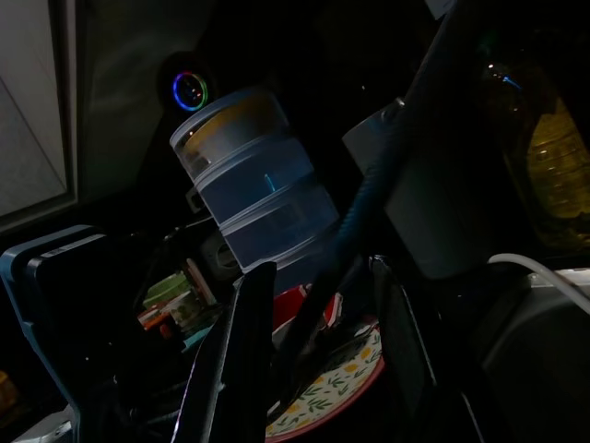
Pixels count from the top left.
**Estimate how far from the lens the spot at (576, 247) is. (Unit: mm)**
402 millimetres

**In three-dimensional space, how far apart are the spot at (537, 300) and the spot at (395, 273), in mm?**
396 millimetres

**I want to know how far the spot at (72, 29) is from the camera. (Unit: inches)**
19.9 inches

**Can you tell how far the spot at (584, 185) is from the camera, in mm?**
384 millimetres

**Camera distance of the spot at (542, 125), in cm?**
39.1 centimetres

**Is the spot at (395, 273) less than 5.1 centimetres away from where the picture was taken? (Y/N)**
N

